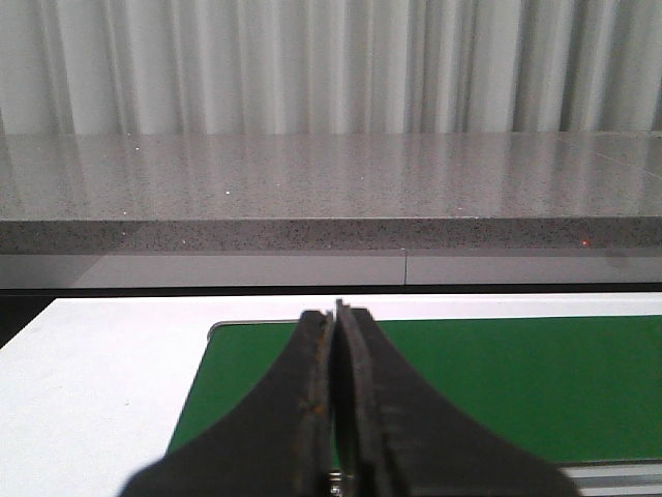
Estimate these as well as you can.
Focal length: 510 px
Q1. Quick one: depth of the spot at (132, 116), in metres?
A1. 1.074 metres

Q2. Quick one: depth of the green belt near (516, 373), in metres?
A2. 0.344 metres

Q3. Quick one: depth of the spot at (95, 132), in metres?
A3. 1.087 metres

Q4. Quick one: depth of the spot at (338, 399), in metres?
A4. 0.111 metres

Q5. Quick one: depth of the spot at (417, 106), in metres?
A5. 1.059 metres

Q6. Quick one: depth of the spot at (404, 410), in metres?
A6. 0.075 metres

